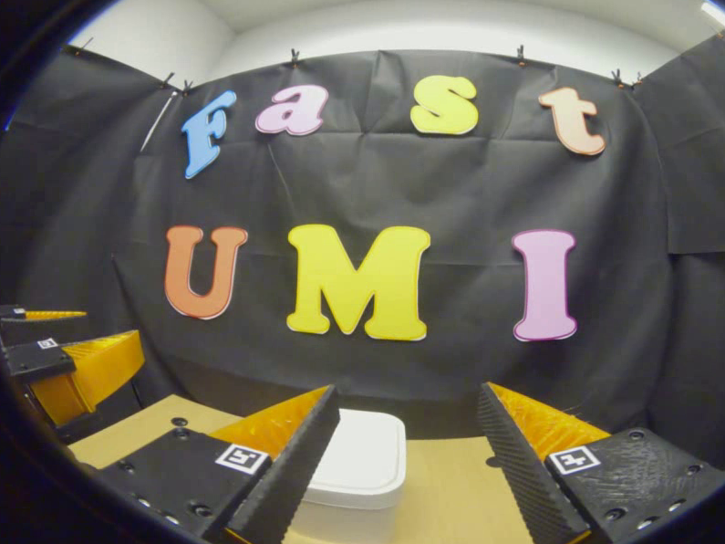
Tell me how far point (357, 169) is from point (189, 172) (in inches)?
24.13

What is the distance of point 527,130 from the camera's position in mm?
608

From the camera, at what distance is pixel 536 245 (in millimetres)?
581

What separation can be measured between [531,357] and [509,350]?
6.3 cm

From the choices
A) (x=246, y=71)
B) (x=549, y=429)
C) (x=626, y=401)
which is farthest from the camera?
(x=246, y=71)

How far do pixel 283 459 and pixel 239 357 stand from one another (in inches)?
28.53

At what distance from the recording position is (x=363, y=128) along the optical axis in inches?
29.01

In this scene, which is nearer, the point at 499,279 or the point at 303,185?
the point at 499,279

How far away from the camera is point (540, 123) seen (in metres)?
0.595

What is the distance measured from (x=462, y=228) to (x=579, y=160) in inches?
15.89

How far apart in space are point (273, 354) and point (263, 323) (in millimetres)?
93

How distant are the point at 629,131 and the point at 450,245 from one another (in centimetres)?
72.8

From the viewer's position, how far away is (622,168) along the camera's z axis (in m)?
0.503

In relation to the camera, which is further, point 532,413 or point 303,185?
point 303,185

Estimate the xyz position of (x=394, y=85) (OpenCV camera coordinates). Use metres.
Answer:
(0.069, -0.647, 0.719)

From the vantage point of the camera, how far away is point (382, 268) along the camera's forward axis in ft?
2.212

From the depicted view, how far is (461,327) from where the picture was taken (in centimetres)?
62.5

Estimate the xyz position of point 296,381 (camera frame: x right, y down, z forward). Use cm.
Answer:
(-17.7, 31.3, 68.8)

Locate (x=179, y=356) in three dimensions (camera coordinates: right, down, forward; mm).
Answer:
(-590, 297, 744)

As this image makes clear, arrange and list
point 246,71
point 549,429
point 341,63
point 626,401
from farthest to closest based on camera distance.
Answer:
point 246,71
point 341,63
point 626,401
point 549,429

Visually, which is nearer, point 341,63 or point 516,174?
point 516,174

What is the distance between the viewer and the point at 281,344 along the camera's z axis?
70.1cm

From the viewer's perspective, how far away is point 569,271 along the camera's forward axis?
1.817ft
